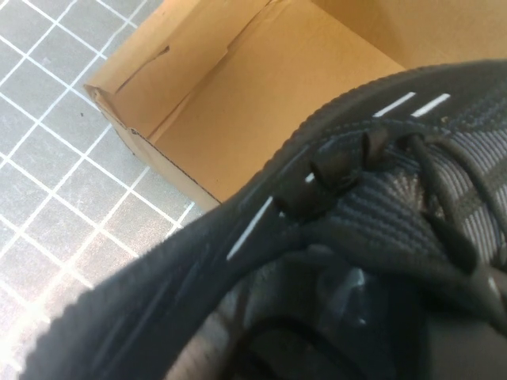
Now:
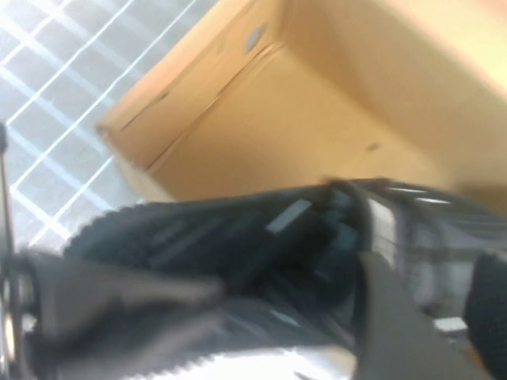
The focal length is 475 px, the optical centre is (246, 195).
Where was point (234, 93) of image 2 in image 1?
[246, 44]
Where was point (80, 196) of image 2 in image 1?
[81, 164]
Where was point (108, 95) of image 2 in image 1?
[107, 50]
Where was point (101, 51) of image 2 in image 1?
[97, 1]
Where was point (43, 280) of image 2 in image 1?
moved
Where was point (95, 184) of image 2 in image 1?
[97, 150]
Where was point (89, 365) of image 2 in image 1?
out of view
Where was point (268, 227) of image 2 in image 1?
moved
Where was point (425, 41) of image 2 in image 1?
out of view
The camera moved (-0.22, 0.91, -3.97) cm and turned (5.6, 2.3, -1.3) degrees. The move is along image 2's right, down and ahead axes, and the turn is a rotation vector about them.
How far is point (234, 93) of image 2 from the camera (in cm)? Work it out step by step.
Match in image 1: (246, 44)
Lens distortion: small
Without the rotation = (246, 44) rotated by (-5.6, -2.3, 1.3) degrees = (230, 93)
Parallax in x = 230 - 234 = -4 px, too small to triangulate
Estimated depth ≈ 46.8 cm
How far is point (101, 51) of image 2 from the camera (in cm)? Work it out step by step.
Match in image 1: (97, 1)
Lens distortion: small
Without the rotation = (97, 1) rotated by (-5.6, -2.3, 1.3) degrees = (85, 48)
Parallax in x = 85 - 101 = -16 px
Pixels from centre = 85 - 246 = -161 px
Depth = (focal length · move right - pixels from centre · move ahead) / parallax = (475 · (-0.22) - (-161) · (-3.97)) / (-16) = (-104.5 - 639.17) / (-16) = -743.67 / (-16) = 46.5 cm
